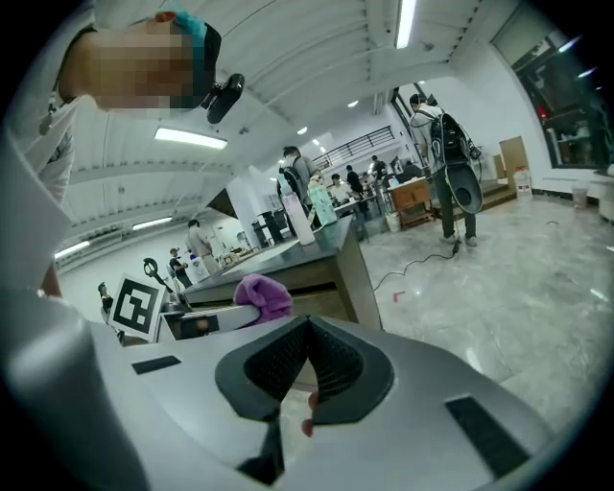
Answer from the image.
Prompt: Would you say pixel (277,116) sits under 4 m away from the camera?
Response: Yes

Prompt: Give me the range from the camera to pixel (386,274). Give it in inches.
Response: 53.7 in

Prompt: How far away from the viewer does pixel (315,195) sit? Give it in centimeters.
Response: 58.0 cm

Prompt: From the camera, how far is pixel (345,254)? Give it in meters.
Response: 0.338 m

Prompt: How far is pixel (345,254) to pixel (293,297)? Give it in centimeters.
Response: 15.9 cm

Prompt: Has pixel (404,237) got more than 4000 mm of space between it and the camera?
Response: No

